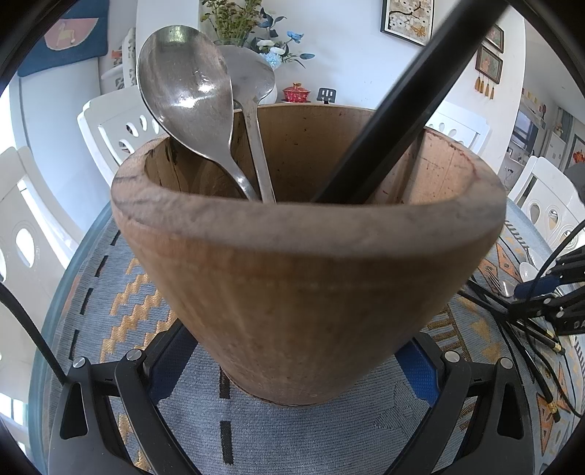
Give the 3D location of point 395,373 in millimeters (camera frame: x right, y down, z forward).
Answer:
(66, 81, 113)

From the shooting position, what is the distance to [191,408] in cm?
9.2

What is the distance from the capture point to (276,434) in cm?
8.7

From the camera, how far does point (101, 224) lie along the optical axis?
19.7cm

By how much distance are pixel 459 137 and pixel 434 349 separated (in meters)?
0.850

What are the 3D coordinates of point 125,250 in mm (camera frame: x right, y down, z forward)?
(-157, 5, 172)

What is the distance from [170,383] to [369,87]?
3.683ft

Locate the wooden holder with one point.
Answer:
(304,292)

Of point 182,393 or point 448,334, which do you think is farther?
point 448,334

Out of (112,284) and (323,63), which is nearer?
(112,284)

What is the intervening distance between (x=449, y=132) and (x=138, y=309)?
97.5 cm

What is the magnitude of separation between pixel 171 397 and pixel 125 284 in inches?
3.95

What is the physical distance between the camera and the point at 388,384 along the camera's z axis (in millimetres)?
109

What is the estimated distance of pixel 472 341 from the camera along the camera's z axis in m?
0.122

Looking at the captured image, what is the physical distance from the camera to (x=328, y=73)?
72.8 cm

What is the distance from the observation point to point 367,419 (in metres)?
0.093

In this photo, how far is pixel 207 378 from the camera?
10.8cm

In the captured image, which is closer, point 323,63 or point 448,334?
point 448,334
